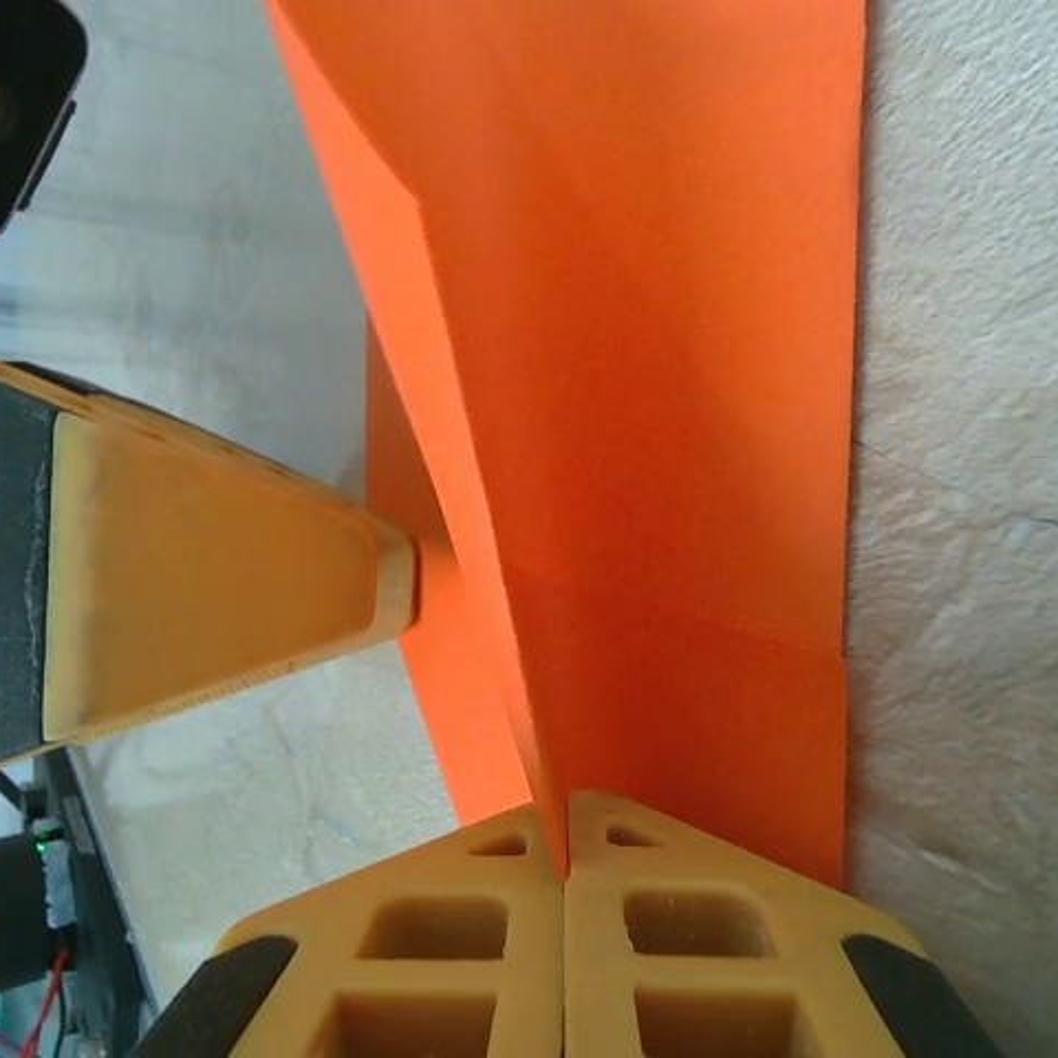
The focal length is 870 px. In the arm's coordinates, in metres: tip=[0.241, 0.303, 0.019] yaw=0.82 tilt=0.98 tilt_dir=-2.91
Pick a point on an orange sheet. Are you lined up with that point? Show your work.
Orange sheet: pixel (598, 199)
Where the gripper would land, going straight down: (633, 820)
Offset right in the image ≈ 0.005 m (as if seen from straight overhead; perspective puts the point's pixel left of the landing spot)
Offset up in the image ≈ 0.068 m
Image right, in the arm's axes = (cos(yaw), sin(yaw)) = (cos(0.82), sin(0.82)) = (0.682, 0.731)
Image up, in the arm's axes = (-sin(yaw), cos(yaw)) = (-0.731, 0.682)
Move = offset right × image right + offset up × image up = 0.005 × (0.682, 0.731) + 0.068 × (-0.731, 0.682) = (-0.046, 0.050) m
Goal = tip + move = (0.241, 0.303) + (-0.046, 0.050) = (0.195, 0.353) m
Distance to move = √((-0.046)² + 0.050²) = 0.068 m
Lined up (within 0.02 m)? 0.068 ≥ 0.02, so no
